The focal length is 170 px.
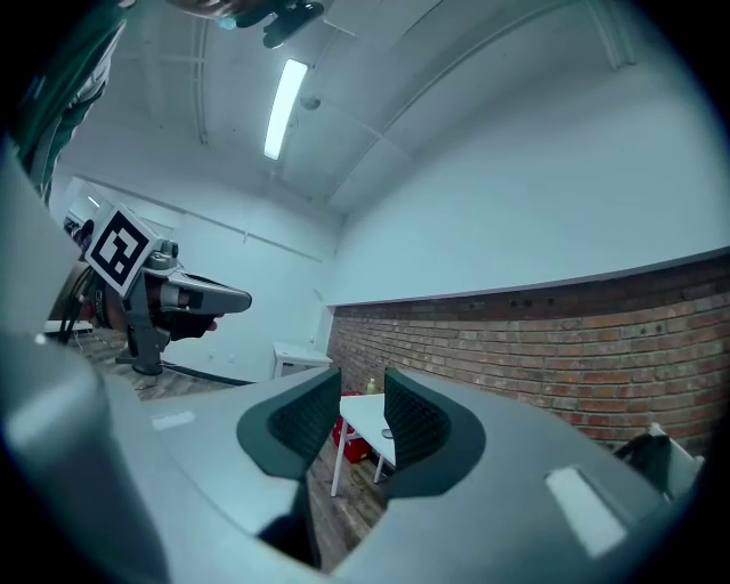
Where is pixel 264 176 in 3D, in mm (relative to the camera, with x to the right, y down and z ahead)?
(-1677, -1781, 2322)

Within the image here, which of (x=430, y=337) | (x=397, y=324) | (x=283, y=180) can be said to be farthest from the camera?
(x=283, y=180)

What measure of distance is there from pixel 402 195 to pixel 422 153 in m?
0.562

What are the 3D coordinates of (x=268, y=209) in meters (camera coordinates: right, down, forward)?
(-1.517, -1.170, 2.357)

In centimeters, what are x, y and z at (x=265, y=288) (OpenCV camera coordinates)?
(-143.2, 5.5, 224.8)

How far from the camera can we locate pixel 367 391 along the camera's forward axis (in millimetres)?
1316

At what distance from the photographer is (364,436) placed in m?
0.523

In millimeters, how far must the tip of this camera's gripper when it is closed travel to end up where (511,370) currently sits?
983

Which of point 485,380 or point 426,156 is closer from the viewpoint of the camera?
point 485,380

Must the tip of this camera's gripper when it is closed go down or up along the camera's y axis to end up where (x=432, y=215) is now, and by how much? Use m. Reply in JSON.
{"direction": "up", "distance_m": 0.598}

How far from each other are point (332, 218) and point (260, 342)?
7.652ft

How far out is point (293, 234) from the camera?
2548 millimetres

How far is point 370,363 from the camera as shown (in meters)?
1.568

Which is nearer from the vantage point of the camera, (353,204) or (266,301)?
(266,301)

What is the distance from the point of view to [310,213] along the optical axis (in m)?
2.731

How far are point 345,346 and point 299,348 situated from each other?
1.954 feet

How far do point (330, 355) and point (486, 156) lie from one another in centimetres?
276.3

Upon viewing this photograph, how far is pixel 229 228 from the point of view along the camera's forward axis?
2.036 metres

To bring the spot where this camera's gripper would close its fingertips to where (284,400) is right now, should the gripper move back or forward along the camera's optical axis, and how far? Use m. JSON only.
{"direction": "back", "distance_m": 0.047}

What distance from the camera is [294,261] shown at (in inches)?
99.47

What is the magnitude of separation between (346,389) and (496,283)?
1.787 meters

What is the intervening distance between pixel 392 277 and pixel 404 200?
0.845m

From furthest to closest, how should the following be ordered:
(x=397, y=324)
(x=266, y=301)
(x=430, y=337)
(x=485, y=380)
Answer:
(x=266, y=301)
(x=397, y=324)
(x=430, y=337)
(x=485, y=380)

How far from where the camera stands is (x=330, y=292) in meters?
2.611

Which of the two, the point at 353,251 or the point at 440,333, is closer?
the point at 440,333

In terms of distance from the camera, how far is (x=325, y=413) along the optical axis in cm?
8.3

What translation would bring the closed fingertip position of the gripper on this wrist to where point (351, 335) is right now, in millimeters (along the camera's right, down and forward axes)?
(-160, 566, 1895)
